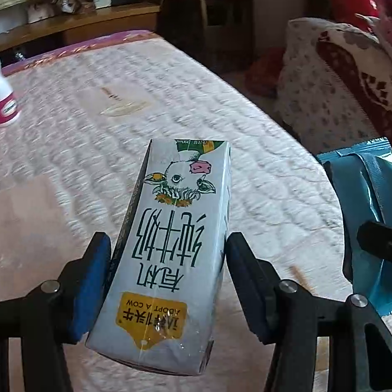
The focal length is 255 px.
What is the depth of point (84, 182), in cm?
26.3
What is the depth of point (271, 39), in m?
1.343
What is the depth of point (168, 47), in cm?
54.6
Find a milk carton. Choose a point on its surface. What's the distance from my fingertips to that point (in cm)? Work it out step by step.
Where the fingertips would meet: at (165, 239), depth: about 13.1 cm
Milk carton: at (171, 261), depth: about 9.8 cm
Forward = object depth - fingertip depth = 9.8 - 13.1 = -3.3 cm
Right of the fingertips: about 0.2 cm
Down from the fingertips: about 0.1 cm
Distance = sqrt(forward^2 + right^2 + down^2) = sqrt((-3.3)^2 + 0.2^2 + 0.1^2) = 3.3 cm
